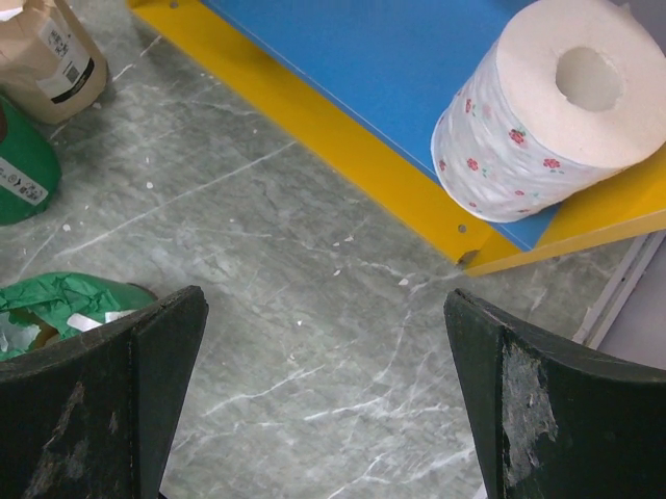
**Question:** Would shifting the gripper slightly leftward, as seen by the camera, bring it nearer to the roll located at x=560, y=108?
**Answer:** no

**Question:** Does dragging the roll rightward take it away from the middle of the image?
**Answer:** yes

